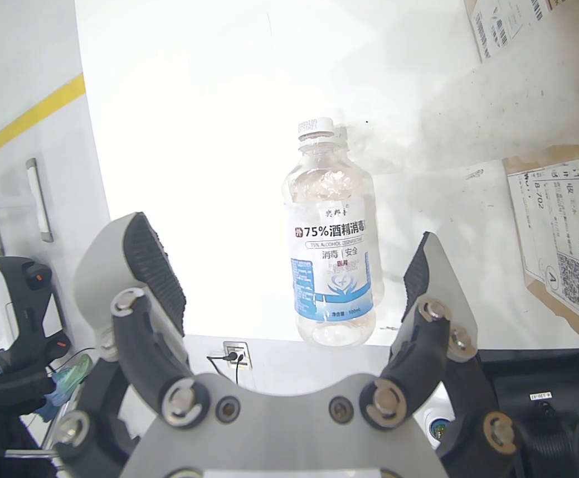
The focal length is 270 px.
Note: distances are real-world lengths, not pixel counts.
Query: Could you work out the distance between the spot at (417, 135) and the spot at (473, 126)?
Result: 0.040 m
Query: Give me the range from the camera to the spot at (263, 290).
Result: 0.292 m
Query: From the camera's point of view, is the spot at (14, 301) or the spot at (417, 135) farther away?
Result: the spot at (14, 301)
Query: Estimate the true distance between the spot at (317, 295) and the spot at (29, 233).
Result: 2.025 m
Query: Tell me the distance from the viewpoint to the spot at (29, 233).
Result: 1.486 m
